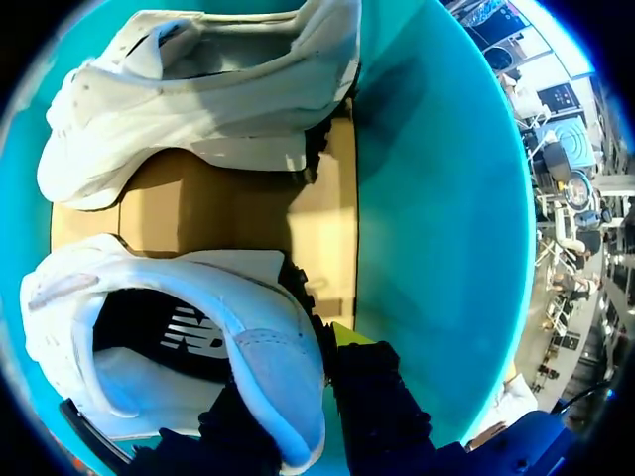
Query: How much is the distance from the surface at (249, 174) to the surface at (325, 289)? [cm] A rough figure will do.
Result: 11 centimetres.
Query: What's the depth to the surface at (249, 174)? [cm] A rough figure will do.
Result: 15 centimetres.
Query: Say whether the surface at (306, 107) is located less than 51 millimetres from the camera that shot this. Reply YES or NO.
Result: NO.
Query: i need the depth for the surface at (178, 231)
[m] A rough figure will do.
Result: 0.14 metres.
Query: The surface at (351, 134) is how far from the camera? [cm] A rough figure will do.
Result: 17 centimetres.
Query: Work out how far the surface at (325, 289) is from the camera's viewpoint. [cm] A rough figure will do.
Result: 17 centimetres.
